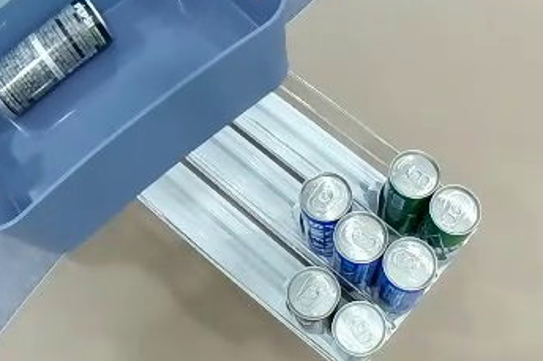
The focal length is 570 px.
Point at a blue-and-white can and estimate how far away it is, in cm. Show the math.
Location: (362, 235)
Endpoints: (334, 238), (380, 256)
Apparent size = √((380 - 334)² + (256 - 238)²) = 49 px
Real size ≈ 4.6 cm
Depth = focal length × real size / apparent size = 570 × 4.6 / 49 = 53.5 cm
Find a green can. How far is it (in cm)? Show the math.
Location: (414, 174)
Endpoints: (386, 182), (428, 200)
Apparent size = √((428 - 386)² + (200 - 182)²) = 46 px
Real size ≈ 4.5 cm
Depth = focal length × real size / apparent size = 570 × 4.5 / 46 = 55.8 cm
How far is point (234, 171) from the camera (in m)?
0.694
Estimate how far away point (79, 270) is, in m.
0.670
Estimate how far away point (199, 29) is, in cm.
50.8
